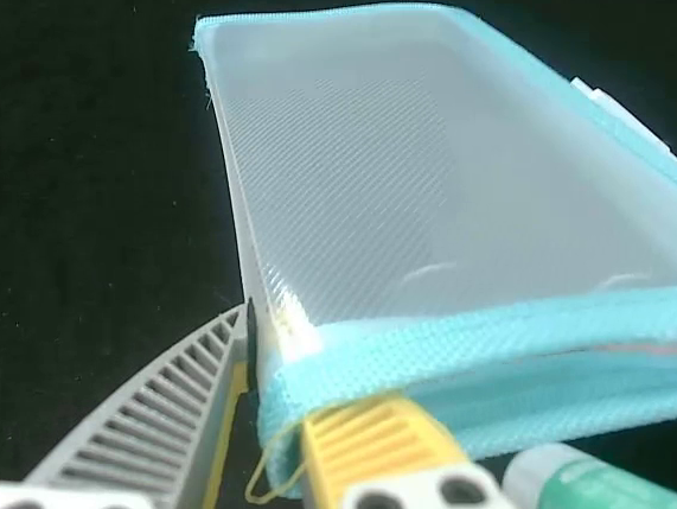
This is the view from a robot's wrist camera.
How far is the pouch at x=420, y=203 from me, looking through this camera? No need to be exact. 19 centimetres
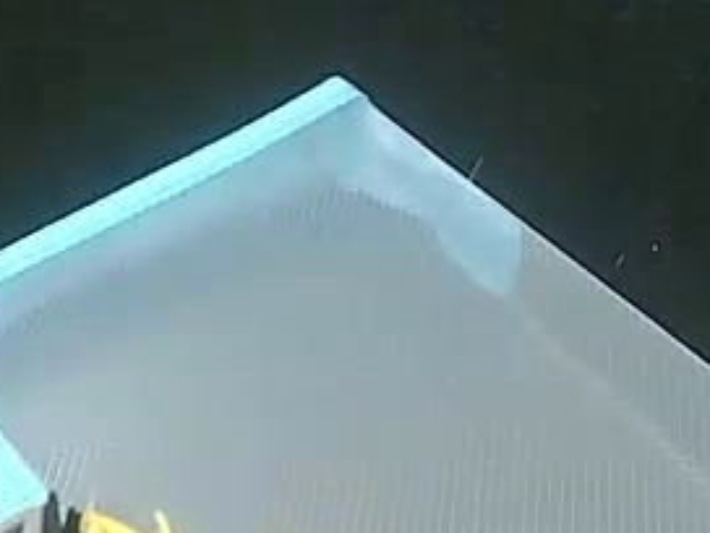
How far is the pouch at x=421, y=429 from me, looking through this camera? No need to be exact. 23 centimetres
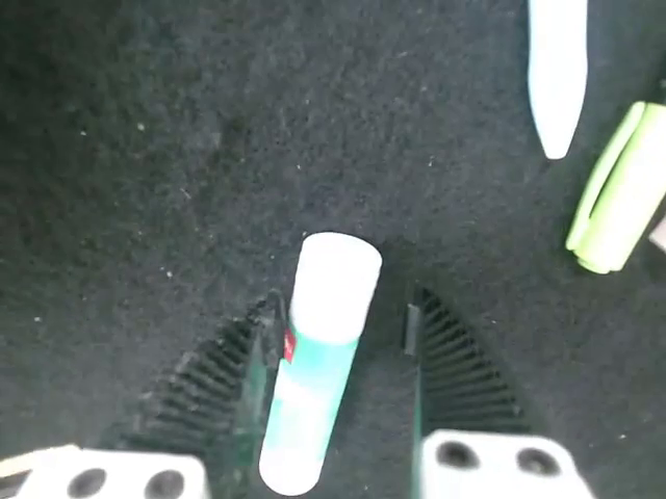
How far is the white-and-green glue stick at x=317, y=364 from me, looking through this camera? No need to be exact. 12 centimetres
